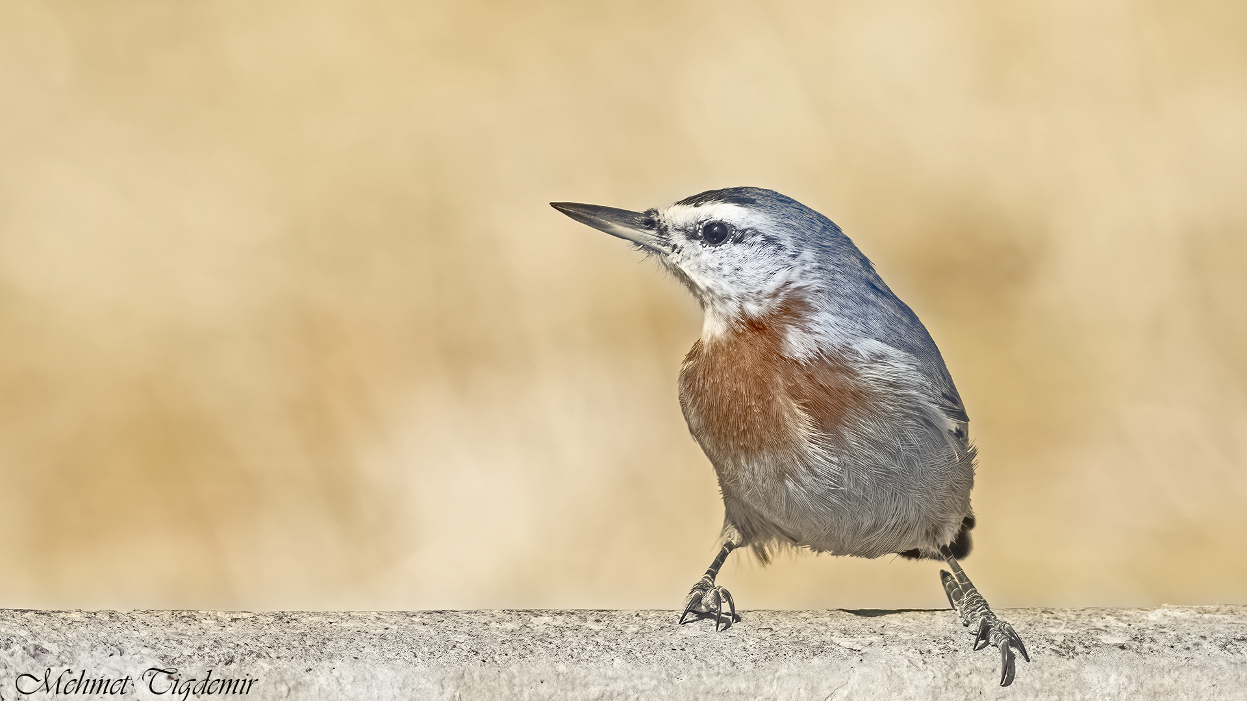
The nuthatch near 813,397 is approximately 33 mm in width.
